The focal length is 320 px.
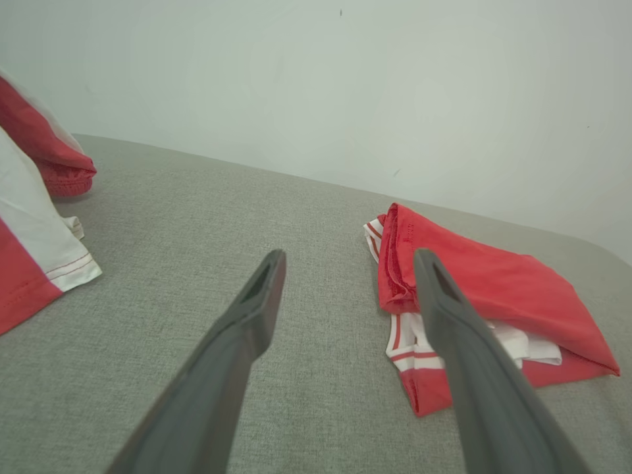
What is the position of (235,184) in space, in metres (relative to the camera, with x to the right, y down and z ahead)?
(-0.101, -0.066, 0.417)

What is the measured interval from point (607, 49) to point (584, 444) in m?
0.734

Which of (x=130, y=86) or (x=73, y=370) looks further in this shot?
(x=130, y=86)

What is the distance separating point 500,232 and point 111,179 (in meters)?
0.541

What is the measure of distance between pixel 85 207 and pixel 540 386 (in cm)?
43.1

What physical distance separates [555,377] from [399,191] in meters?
0.507

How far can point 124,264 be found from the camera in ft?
0.838

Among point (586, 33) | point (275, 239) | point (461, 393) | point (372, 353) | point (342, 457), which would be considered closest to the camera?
point (461, 393)

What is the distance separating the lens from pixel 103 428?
0.551 ft

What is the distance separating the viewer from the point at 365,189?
2.288 ft

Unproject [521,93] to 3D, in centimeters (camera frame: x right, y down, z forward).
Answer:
(41.1, -28.8, 59.9)

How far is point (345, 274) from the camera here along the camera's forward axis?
29.5 cm

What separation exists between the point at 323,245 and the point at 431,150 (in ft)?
1.470

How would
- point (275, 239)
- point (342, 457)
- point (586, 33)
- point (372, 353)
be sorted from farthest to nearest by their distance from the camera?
point (586, 33)
point (275, 239)
point (372, 353)
point (342, 457)

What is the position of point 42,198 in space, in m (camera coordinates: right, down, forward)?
(-0.173, -0.024, 0.212)

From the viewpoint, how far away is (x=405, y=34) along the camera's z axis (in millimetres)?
556

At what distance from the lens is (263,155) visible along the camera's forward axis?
658mm

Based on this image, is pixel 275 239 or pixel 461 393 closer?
pixel 461 393

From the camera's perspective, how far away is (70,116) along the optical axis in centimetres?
62.2

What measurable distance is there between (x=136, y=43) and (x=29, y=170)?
0.477m

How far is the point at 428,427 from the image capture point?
0.196 m

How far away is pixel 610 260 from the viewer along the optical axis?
53.0cm

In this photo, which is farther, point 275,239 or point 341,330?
point 275,239
